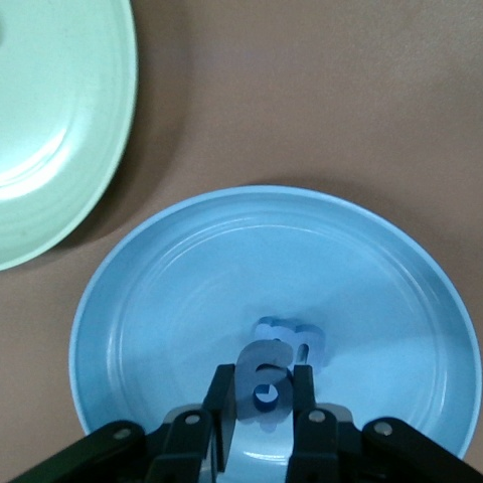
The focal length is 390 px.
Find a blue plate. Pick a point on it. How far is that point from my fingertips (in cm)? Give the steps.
Where the fingertips would meet: pixel (264, 384), depth ~ 16.4 cm
Blue plate: pixel (174, 302), depth ~ 20.2 cm
Forward = object depth - fingertip depth = 20.2 - 16.4 = 3.8 cm
Right of the fingertips ~ -4.9 cm
Down from the fingertips ~ -2.9 cm
Total distance = sqrt(forward**2 + right**2 + down**2) = sqrt(3.8**2 + (-4.9)**2 + (-2.9)**2) = 6.8 cm
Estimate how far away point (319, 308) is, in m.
0.198
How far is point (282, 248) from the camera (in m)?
0.192
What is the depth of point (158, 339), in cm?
20.6
